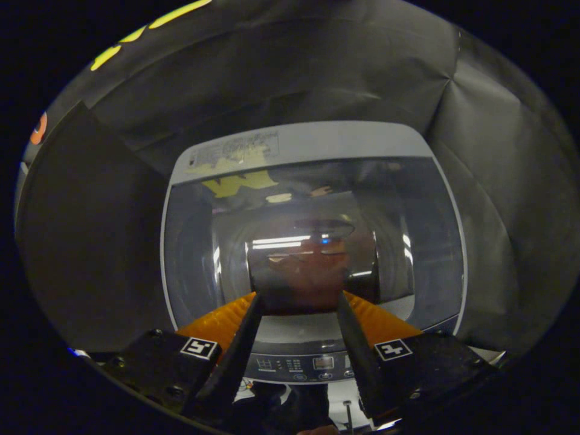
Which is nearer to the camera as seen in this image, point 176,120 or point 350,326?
point 350,326

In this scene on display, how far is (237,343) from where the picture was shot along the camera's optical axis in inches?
3.18

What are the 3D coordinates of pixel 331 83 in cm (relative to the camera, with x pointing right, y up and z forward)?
(10.5, 42.5, 39.8)

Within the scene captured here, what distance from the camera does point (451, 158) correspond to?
400 millimetres

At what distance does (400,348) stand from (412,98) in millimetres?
627

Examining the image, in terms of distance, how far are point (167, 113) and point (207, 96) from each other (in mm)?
143

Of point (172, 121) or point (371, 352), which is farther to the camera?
point (172, 121)

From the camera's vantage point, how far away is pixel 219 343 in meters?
0.077

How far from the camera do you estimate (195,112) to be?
0.447 m

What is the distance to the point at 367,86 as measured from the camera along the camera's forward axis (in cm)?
38.5

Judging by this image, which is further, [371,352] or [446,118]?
[446,118]

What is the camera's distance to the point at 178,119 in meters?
0.454

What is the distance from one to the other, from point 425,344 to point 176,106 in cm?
68.8

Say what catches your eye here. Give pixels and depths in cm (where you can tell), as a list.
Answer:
- sticker (235, 151)
- washing machine lid (426, 242)
- control panel (305, 364)
- square black-and-white marker tag (199, 347): 6.5 cm

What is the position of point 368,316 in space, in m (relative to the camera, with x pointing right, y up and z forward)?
(0.051, -0.076, 0.106)

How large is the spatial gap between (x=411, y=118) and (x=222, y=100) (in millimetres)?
566

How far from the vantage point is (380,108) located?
1.459 ft

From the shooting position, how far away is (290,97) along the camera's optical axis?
0.458m
